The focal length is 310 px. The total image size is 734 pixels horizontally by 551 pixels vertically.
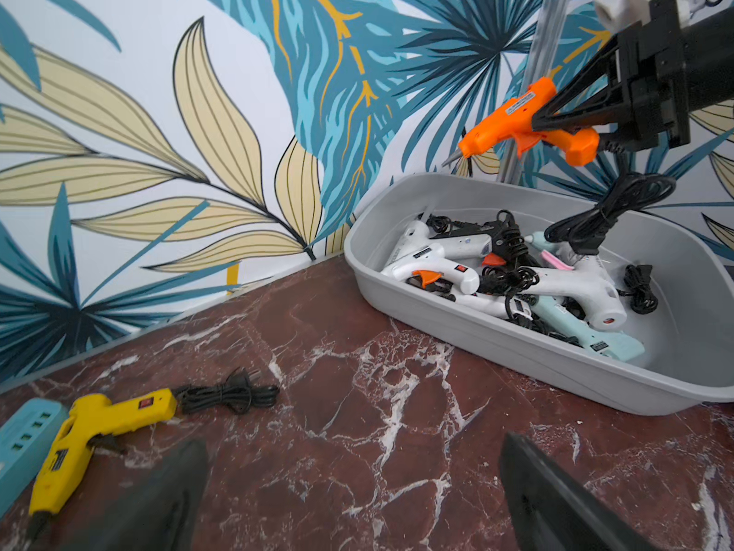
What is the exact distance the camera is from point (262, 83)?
404 millimetres

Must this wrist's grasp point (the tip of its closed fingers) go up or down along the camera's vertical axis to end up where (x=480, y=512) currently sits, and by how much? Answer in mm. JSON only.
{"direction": "down", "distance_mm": 160}

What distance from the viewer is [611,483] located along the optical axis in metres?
0.32

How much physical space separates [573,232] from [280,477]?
378mm

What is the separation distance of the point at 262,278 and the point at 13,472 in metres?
0.36

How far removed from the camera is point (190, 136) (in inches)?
15.24

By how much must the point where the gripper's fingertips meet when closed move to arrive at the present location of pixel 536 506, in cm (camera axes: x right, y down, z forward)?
(4.7, 0.5, -1.5)

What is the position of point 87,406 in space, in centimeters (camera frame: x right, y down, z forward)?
(-31.9, 13.9, 33.6)

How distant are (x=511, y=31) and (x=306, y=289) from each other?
1.934 feet

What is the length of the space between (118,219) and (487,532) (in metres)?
0.53

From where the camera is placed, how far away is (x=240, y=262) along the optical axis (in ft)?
1.69

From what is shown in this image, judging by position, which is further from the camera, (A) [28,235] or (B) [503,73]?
(B) [503,73]

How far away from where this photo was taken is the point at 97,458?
1.056 ft

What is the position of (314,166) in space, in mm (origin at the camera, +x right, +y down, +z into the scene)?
(-88, -169, 506)

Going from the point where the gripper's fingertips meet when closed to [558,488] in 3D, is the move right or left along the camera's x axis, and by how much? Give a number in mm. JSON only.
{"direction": "right", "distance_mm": 48}

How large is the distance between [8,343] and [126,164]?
27.6 cm

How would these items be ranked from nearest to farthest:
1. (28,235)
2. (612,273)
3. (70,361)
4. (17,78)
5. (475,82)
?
(17,78)
(28,235)
(70,361)
(612,273)
(475,82)

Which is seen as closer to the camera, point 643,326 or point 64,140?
point 64,140

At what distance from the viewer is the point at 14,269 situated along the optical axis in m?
0.35

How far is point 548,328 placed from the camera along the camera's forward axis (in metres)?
0.43

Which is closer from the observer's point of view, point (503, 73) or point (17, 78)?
point (17, 78)

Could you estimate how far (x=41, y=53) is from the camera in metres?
0.28

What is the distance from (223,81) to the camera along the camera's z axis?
378 mm

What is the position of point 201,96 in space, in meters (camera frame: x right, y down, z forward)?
(-0.207, -0.209, 0.373)

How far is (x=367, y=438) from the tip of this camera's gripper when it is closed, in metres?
0.28

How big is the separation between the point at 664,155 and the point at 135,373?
0.89 meters

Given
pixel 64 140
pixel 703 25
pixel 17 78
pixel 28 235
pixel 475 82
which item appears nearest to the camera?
pixel 703 25
